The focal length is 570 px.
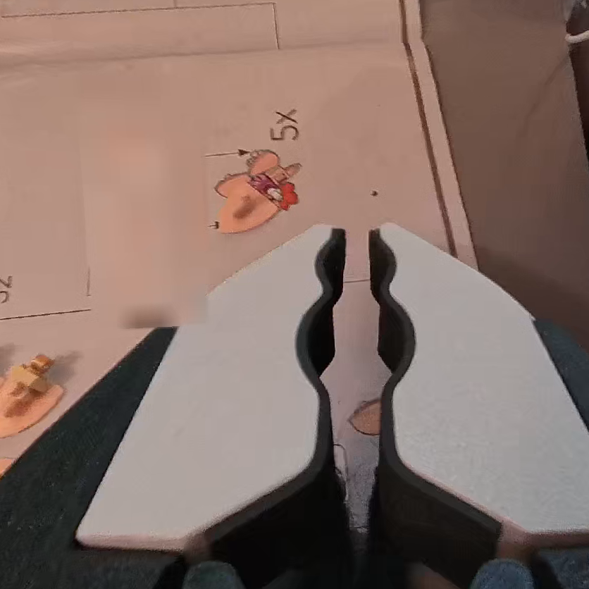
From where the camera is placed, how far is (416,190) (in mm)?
189

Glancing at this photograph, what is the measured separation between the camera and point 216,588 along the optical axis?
0.201 feet

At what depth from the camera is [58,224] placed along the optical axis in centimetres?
19.4

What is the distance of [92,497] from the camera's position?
73mm

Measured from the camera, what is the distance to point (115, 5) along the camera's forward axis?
0.23 meters

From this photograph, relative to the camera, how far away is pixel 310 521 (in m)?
0.07

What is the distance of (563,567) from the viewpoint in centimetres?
5.9
